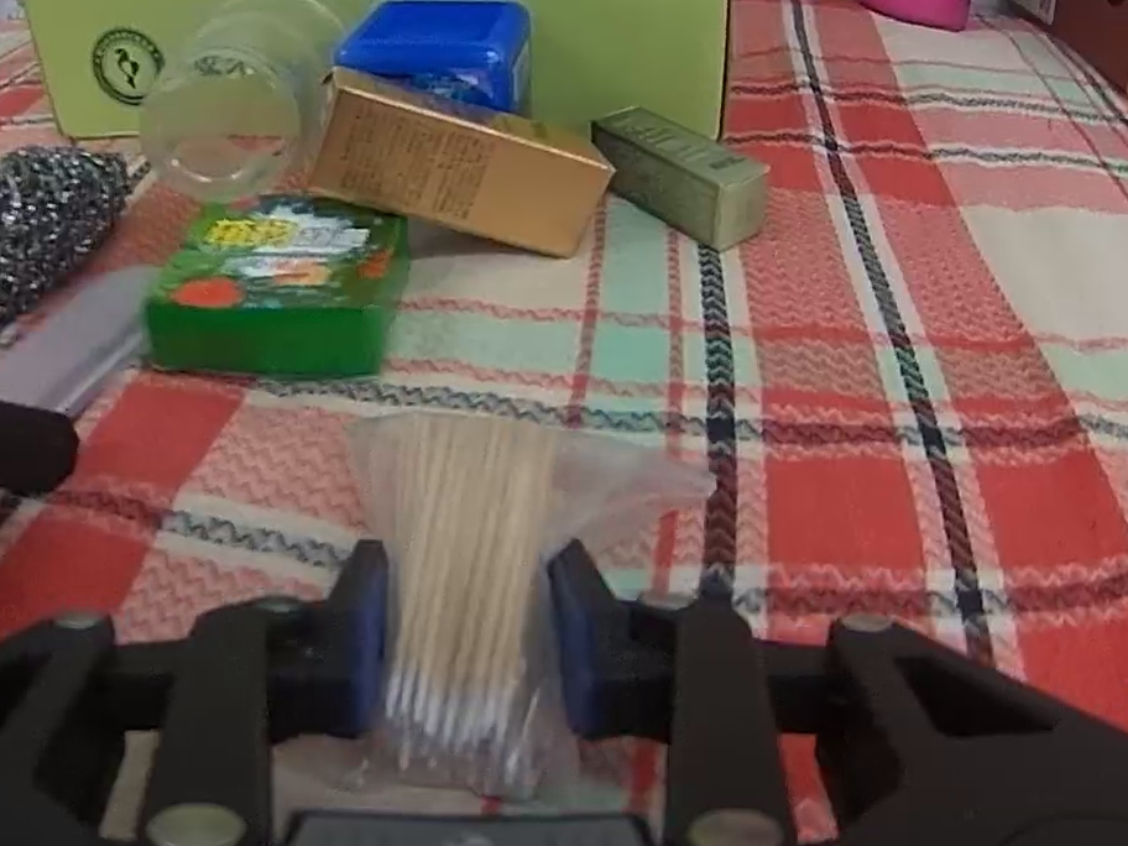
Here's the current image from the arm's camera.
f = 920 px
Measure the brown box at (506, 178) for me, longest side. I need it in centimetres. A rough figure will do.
approximately 8 centimetres
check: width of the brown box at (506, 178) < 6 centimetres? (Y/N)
Y
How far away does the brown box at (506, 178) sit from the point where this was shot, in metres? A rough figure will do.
approximately 0.26 metres
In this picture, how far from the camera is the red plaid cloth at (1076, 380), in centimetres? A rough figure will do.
approximately 20 centimetres
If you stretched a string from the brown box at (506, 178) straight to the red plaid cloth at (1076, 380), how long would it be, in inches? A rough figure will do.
approximately 7 inches
